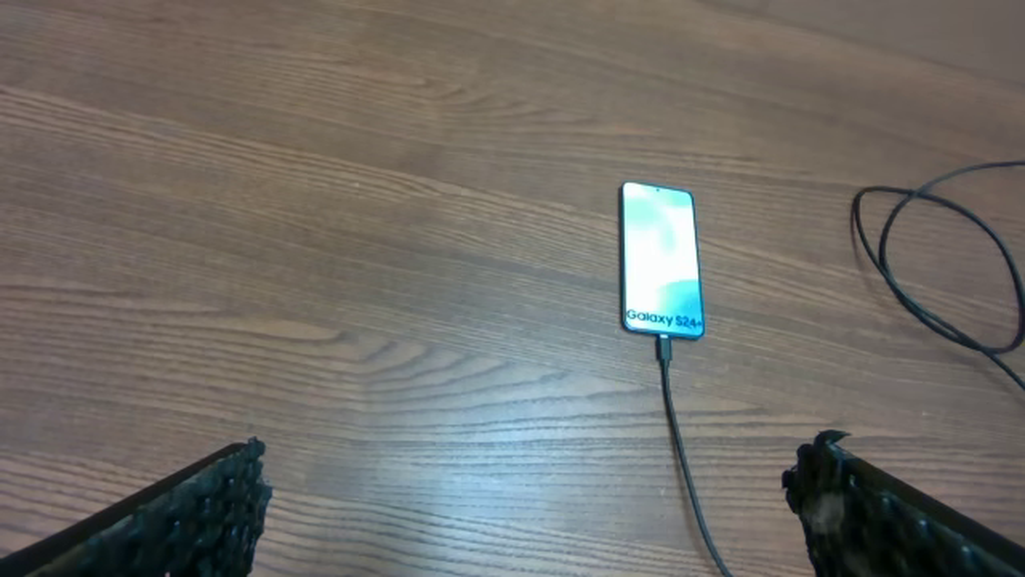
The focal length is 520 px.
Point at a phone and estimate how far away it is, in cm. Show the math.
Position in the image: (663, 303)
Opposite edges: (622, 261), (698, 259)
Span in the image = √((698 - 622)² + (261 - 259)²) = 76 px
Physical span ≈ 7.5 cm
Distance from the camera = focal length · physical span / span in the image = 520 · 7.5 / 76 = 51.3 cm
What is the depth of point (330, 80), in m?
0.514
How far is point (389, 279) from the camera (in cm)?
43.8
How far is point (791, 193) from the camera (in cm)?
56.3
